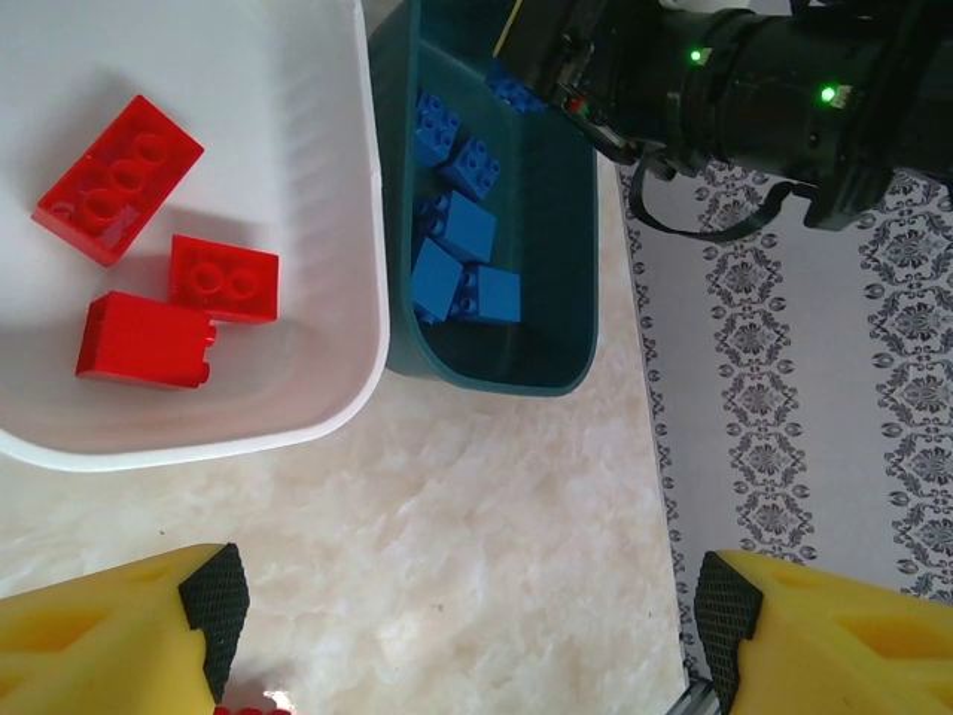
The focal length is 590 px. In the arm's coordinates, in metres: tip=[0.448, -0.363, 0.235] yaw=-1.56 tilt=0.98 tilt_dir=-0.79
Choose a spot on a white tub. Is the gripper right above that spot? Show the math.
White tub: at (304, 429)
Going straight down, the gripper lands at: (95, 501)
Gap right in the picture ≈ 0.055 m
Gap up in the picture ≈ 0.029 m
Picture right, in the arm's axes = (cos(yaw), sin(yaw)) = (cos(-1.56), sin(-1.56)) = (0.011, -1.000)
Picture up, in the arm's axes = (-sin(yaw), cos(yaw)) = (1.000, 0.011)
Move = gap right * picture right + gap up * picture up = 0.055 * (0.011, -1.000) + 0.029 * (1.000, 0.011) = (0.030, -0.055) m
New position = tip + move = (0.448, -0.363) + (0.030, -0.055) = (0.478, -0.418) m
Length of the move = sqrt(0.030^2 + (-0.055)^2) = 0.063 m
Lined up (within 0.02 m)? 0.063 >= 0.02, so no
